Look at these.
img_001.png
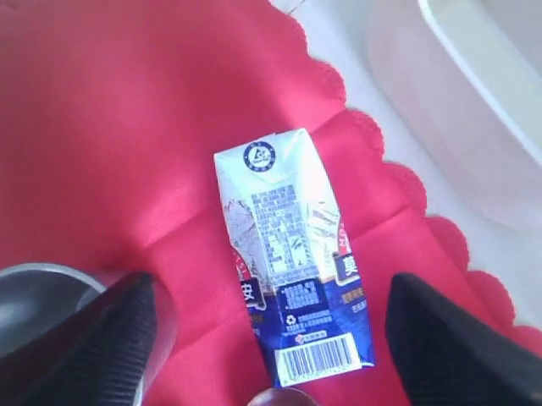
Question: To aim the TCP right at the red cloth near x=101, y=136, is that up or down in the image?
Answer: Up

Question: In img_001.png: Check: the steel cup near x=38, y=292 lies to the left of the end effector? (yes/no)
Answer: Yes

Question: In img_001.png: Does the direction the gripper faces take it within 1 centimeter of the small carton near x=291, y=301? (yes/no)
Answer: No

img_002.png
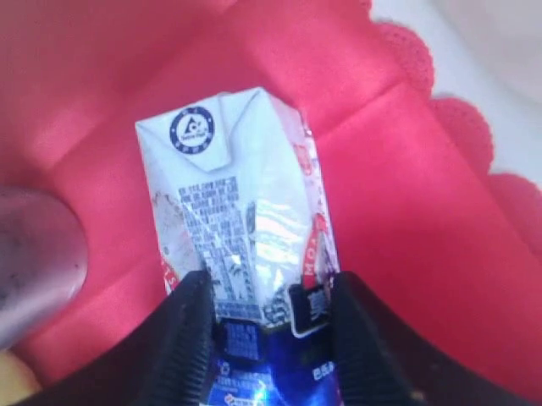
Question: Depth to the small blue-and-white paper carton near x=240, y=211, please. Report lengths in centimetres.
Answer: 10.3 centimeters

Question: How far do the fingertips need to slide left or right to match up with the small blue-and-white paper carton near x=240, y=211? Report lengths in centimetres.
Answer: Left: 0.9 centimeters

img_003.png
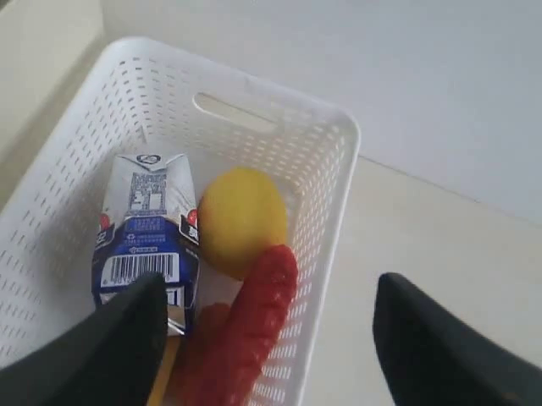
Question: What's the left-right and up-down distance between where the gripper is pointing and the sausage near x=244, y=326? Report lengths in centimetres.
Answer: Left: 1.3 centimeters, down: 6.7 centimeters

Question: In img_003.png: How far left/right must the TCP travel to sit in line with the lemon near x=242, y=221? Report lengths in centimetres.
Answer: Left: 1.5 centimeters

